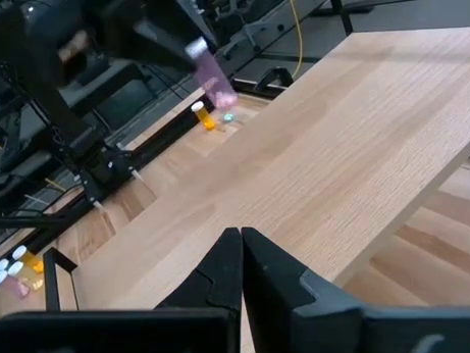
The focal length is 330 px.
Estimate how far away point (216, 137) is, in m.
0.685
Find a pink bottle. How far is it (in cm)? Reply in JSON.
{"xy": [211, 78], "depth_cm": 29.2}
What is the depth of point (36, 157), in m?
1.052
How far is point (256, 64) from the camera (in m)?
3.222
